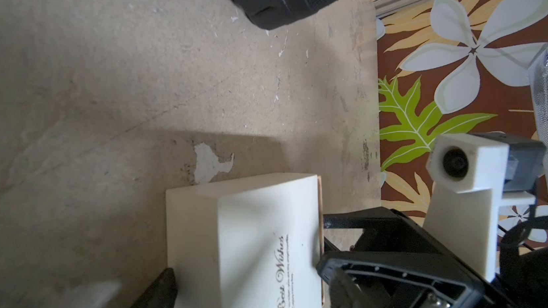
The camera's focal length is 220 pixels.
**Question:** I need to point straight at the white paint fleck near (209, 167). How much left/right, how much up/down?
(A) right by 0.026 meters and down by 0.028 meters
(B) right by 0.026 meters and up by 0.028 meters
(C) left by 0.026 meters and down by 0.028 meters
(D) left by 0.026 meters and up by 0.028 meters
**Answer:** (D) left by 0.026 meters and up by 0.028 meters

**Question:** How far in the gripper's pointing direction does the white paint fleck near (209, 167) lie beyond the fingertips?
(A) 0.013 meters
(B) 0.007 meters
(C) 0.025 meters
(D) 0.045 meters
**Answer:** (D) 0.045 meters

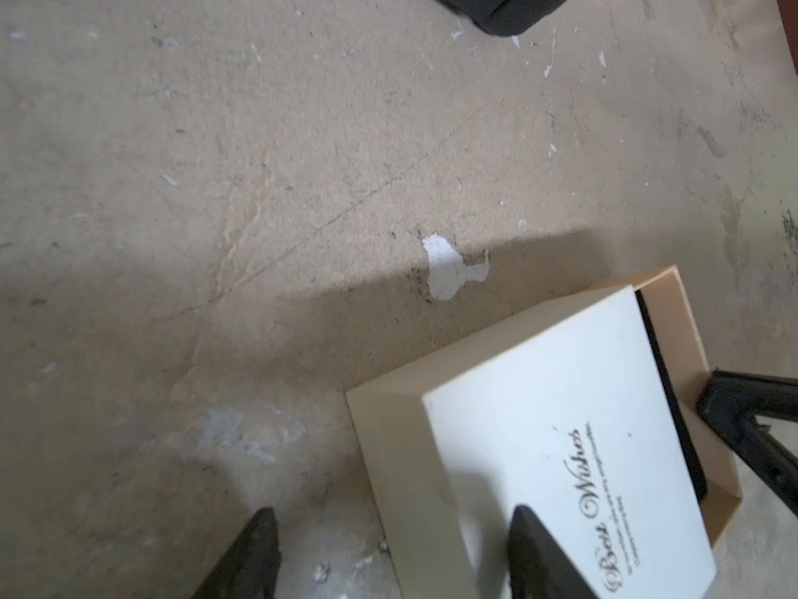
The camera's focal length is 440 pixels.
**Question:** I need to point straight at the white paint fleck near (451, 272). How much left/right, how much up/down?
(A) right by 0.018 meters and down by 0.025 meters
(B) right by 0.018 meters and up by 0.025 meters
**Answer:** (B) right by 0.018 meters and up by 0.025 meters

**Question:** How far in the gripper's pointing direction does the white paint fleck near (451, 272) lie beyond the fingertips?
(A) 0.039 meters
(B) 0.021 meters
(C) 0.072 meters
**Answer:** (C) 0.072 meters

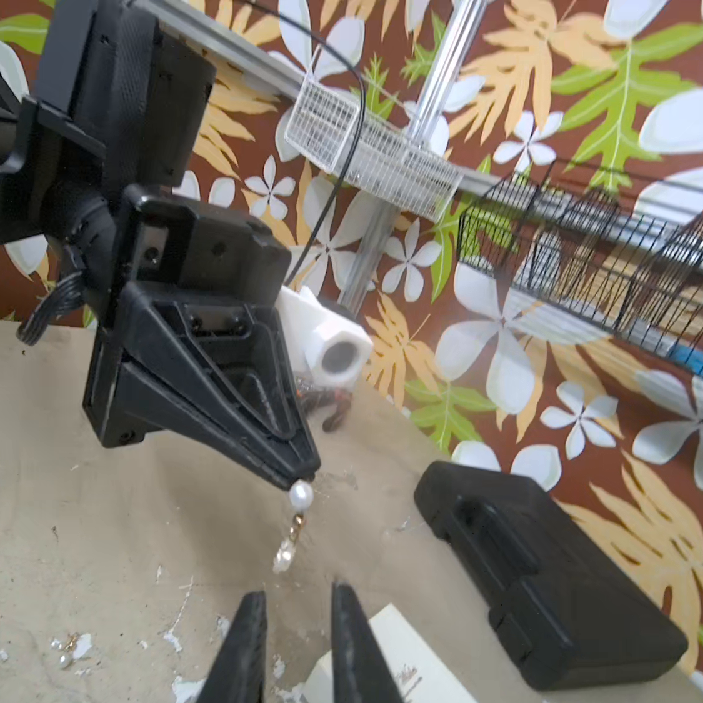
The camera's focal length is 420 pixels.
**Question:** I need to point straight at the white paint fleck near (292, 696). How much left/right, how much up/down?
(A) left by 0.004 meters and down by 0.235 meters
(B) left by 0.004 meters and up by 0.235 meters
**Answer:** (A) left by 0.004 meters and down by 0.235 meters

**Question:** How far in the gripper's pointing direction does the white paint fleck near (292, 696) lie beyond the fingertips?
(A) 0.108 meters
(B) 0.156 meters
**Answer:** (A) 0.108 meters

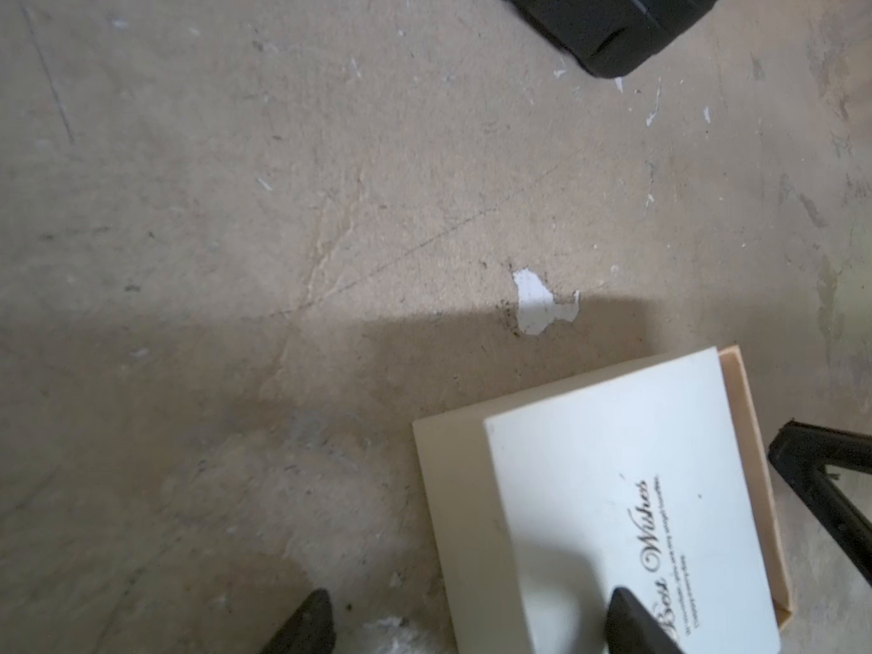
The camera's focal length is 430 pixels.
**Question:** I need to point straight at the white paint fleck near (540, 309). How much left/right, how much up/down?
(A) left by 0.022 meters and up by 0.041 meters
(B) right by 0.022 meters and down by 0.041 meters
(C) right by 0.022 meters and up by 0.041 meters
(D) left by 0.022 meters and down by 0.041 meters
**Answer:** (C) right by 0.022 meters and up by 0.041 meters

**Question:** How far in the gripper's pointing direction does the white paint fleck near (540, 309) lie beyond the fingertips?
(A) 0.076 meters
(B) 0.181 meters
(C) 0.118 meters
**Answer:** (A) 0.076 meters

